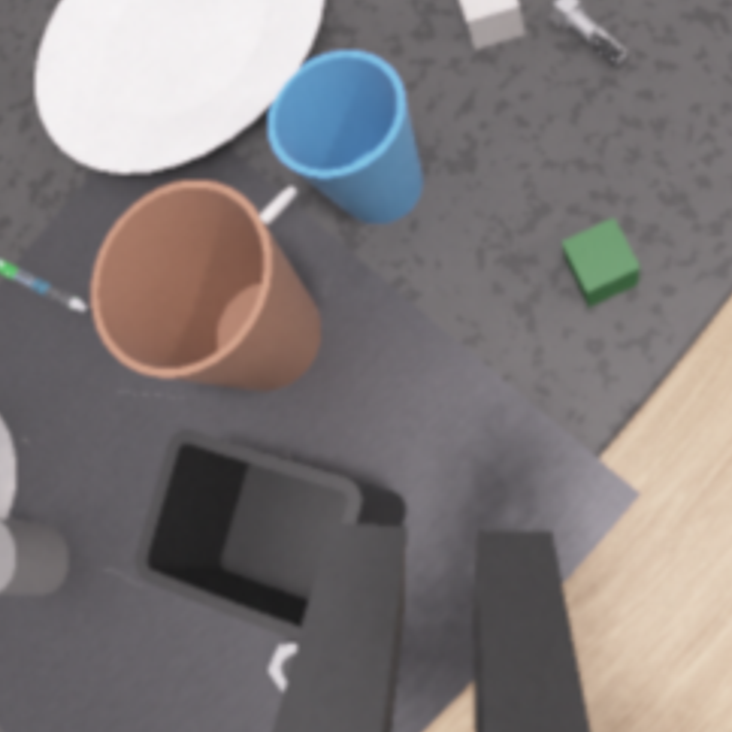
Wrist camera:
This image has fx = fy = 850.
From where this photo was taken, how far away is the surface at <524, 137>?
approx. 17.8 inches
As seen in the photo, which lies farther from the camera: the pen at pixel <34, 282> or the cube at pixel <491, 7>?
the pen
what's the real distance the block at pixel <600, 261> to the bin at pixel <249, 527>
approx. 8.9 inches
What is the distance between the camera and the cylinder at pixel <13, 555>?
approx. 16.8 inches
how far is the cylinder at pixel <13, 555> from the cube at pixel <491, 7> in real life
approx. 15.8 inches
Judge whether the bolt at pixel <588, 28> lies more than 7 inches away from the camera. Write 1 for yes and 0 for no.
1
How far back from the lens is the surface at <549, 189>?
approx. 17.4 inches
Guess how far the block at pixel <600, 261> is from the lens.
approx. 15.6 inches
